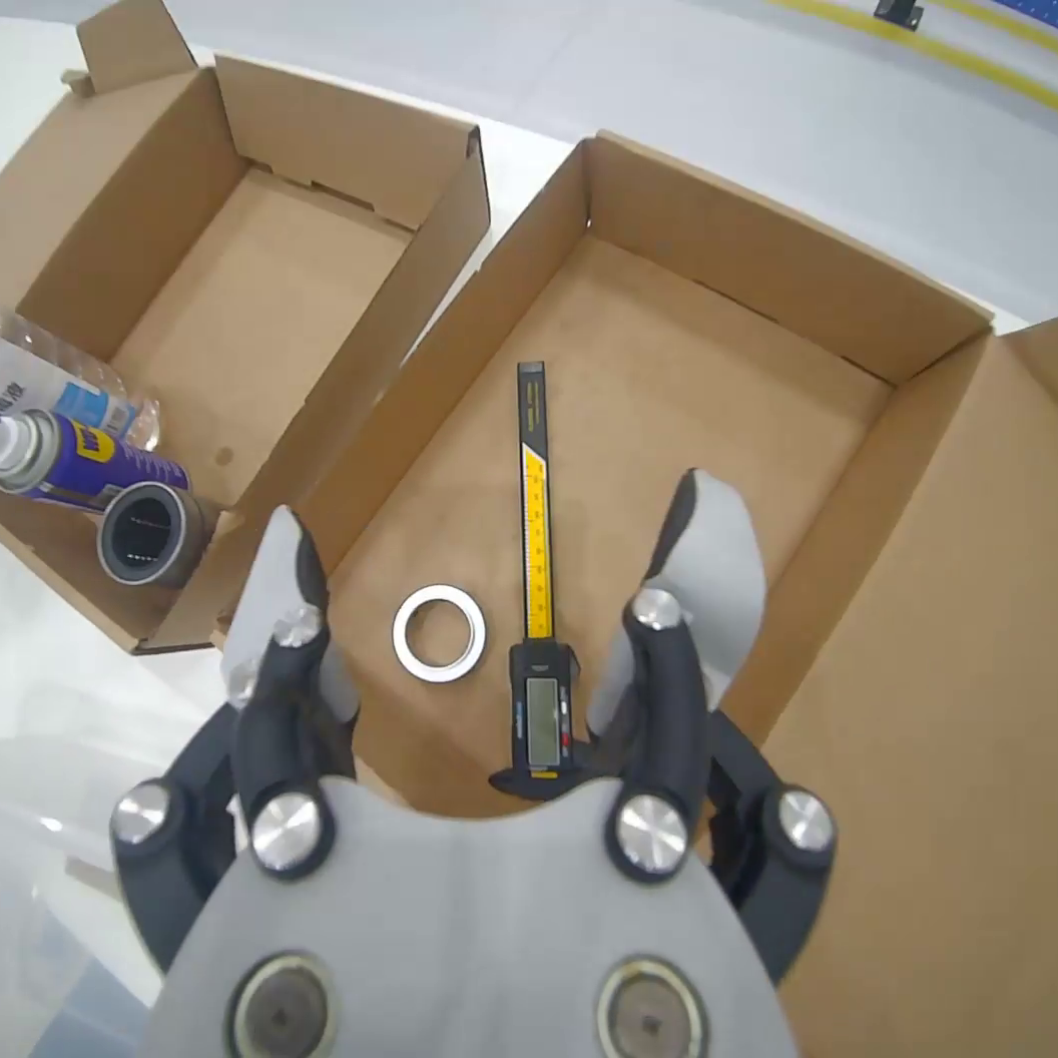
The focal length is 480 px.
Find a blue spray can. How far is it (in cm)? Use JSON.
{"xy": [50, 457], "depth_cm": 21.6}
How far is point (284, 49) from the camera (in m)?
1.543
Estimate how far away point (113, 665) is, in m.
0.291
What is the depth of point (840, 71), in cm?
123.8
